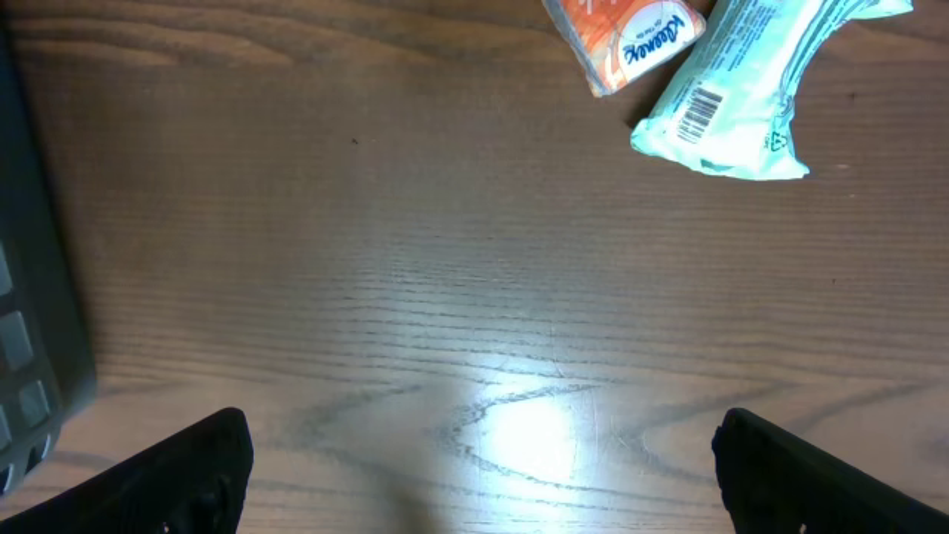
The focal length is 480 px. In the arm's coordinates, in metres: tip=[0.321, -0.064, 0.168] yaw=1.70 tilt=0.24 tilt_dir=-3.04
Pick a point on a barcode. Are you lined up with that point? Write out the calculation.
Barcode: at (703, 101)
Going straight down, the gripper lands at: (474, 259)
Error right in the image: about 0.103 m
Error up in the image: about 0.080 m
Image right, in the arm's axes = (cos(yaw), sin(yaw)) = (cos(1.70), sin(1.70)) = (-0.129, 0.992)
Image up, in the arm's axes = (-sin(yaw), cos(yaw)) = (-0.992, -0.129)
Move = error right * image right + error up * image up = 0.103 * (-0.129, 0.992) + 0.080 * (-0.992, -0.129) = (-0.093, 0.092) m
Target = tip + move = (0.321, -0.064) + (-0.093, 0.092) = (0.228, 0.028) m
Length of the move = sqrt((-0.093)^2 + 0.092^2) = 0.131 m
Lined up (within 0.02 m)? 0.131 >= 0.02, so no
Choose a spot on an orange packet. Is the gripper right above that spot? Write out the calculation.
Orange packet: at (625, 34)
Going straight down, the gripper lands at: (474, 259)
Error right in the image: about 0.065 m
Error up in the image: about 0.107 m
Image right, in the arm's axes = (cos(yaw), sin(yaw)) = (cos(1.70), sin(1.70)) = (-0.129, 0.992)
Image up, in the arm's axes = (-sin(yaw), cos(yaw)) = (-0.992, -0.129)
Move = error right * image right + error up * image up = 0.065 * (-0.129, 0.992) + 0.107 * (-0.992, -0.129) = (-0.115, 0.051) m
Target = tip + move = (0.321, -0.064) + (-0.115, 0.051) = (0.206, -0.013) m
Length of the move = sqrt((-0.115)^2 + 0.051^2) = 0.126 m
Lined up (within 0.02 m)? 0.126 >= 0.02, so no
